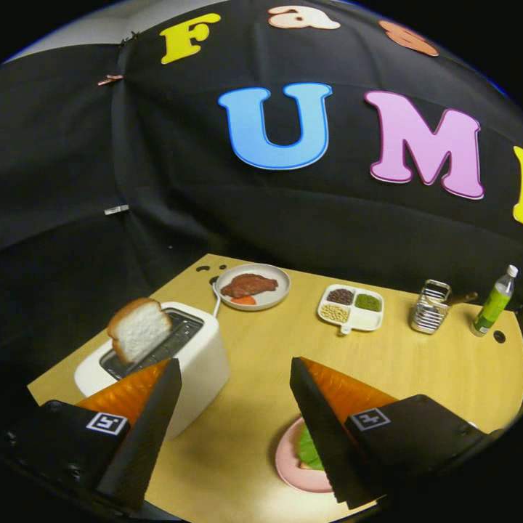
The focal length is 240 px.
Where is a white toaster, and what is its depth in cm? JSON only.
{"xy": [195, 357], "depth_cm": 25.7}
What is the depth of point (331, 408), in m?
0.083
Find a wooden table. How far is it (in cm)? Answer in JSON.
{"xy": [420, 363], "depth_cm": 34.0}
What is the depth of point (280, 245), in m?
0.747
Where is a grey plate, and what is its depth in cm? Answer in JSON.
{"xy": [274, 298], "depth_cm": 59.4}
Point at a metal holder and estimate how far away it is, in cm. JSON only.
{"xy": [430, 309], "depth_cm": 40.7}
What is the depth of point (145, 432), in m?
0.068
